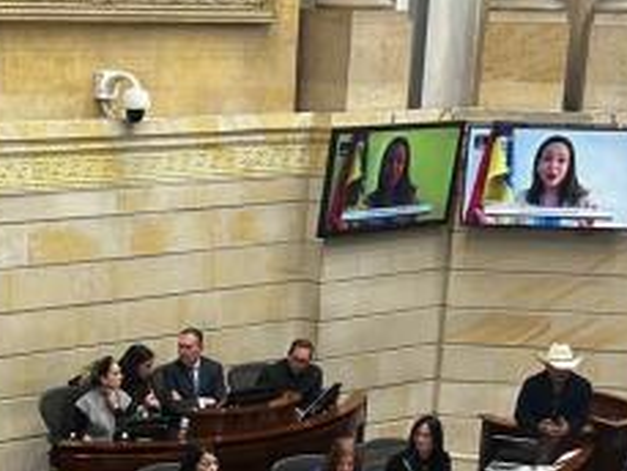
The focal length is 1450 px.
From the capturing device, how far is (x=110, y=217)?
1107 cm

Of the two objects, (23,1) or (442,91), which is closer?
(23,1)

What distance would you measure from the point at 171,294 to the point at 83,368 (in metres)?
0.98

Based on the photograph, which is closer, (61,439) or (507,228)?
(61,439)

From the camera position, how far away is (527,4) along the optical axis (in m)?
13.0

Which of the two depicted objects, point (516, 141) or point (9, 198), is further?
point (516, 141)

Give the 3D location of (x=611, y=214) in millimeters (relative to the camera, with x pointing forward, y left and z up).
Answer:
(12595, -2451, 159)

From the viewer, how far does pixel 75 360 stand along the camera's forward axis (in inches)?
437

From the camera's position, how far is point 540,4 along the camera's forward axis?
42.7ft

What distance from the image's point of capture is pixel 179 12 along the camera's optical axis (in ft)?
37.7

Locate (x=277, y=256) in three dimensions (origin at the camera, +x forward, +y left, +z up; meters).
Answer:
(12.25, 0.30, -0.17)

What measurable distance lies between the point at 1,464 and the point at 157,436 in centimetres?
165

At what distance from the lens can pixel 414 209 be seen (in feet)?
40.6

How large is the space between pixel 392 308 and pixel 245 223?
1.67 m

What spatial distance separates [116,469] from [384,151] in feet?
12.4

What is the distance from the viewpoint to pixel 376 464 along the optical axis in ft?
40.8

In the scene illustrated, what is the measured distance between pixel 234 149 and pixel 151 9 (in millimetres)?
1289

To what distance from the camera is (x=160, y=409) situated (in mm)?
10333

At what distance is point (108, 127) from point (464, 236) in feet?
11.9

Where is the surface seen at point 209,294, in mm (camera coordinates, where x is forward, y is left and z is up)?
(11897, 850, -481)

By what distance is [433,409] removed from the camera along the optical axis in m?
13.3
